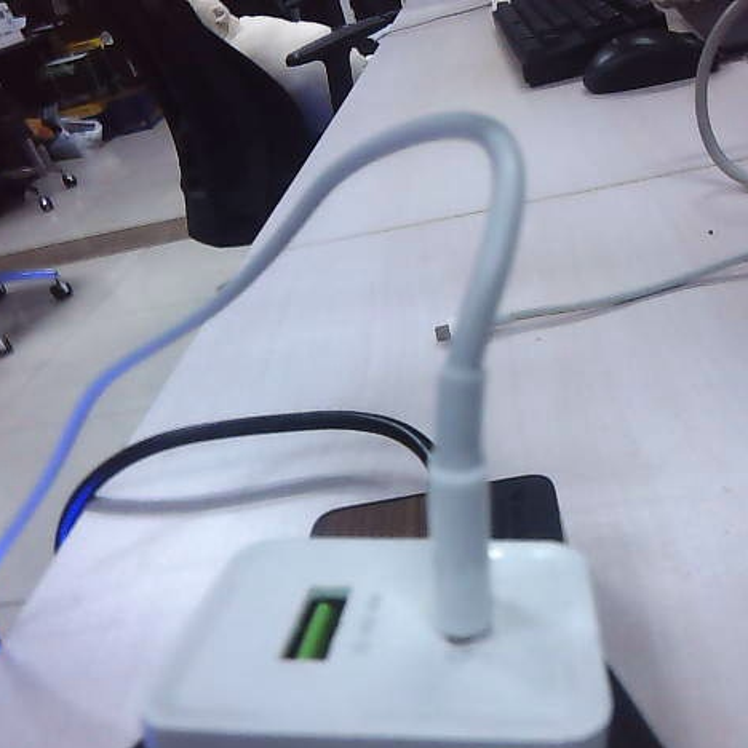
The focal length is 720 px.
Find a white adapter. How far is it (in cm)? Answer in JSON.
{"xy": [379, 694], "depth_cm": 7.0}
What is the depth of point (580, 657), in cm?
7.4
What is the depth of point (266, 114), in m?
1.712
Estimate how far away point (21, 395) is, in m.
2.201
